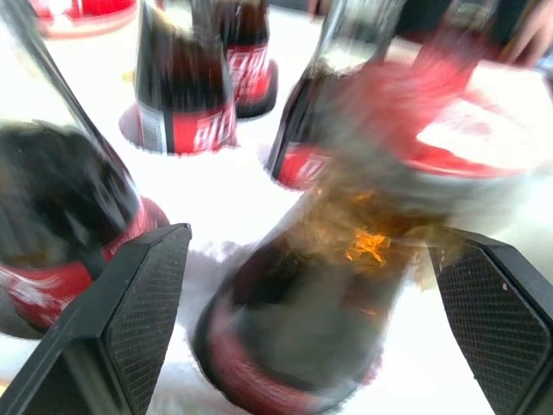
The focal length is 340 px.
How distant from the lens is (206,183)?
0.553ft

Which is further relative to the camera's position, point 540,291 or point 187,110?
point 187,110

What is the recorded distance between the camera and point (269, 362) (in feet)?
0.335

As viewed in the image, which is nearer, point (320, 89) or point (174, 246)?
point (174, 246)

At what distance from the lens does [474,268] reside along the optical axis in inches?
3.11

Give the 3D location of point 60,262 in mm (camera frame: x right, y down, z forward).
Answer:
(-68, 17, 107)

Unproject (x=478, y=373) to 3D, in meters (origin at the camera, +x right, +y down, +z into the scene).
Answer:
(0.046, 0.037, 0.076)

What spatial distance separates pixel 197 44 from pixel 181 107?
30 millimetres

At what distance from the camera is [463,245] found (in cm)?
8.3

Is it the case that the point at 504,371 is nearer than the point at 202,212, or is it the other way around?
the point at 504,371

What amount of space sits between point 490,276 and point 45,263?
12.3cm

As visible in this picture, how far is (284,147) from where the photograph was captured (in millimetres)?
168

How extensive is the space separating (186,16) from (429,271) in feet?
0.477

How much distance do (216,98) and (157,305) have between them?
12.6cm

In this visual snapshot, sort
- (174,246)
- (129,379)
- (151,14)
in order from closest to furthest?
(129,379) < (174,246) < (151,14)

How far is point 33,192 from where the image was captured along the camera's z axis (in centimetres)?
9.3

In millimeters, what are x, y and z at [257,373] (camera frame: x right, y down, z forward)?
(-6, 50, 103)

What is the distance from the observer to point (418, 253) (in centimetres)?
9.1

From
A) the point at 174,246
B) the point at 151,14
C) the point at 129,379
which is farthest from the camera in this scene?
the point at 151,14

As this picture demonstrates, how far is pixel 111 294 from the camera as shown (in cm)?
6.3

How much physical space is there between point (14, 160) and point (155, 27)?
92 millimetres

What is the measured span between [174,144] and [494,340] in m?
0.156

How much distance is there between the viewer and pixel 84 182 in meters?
0.103
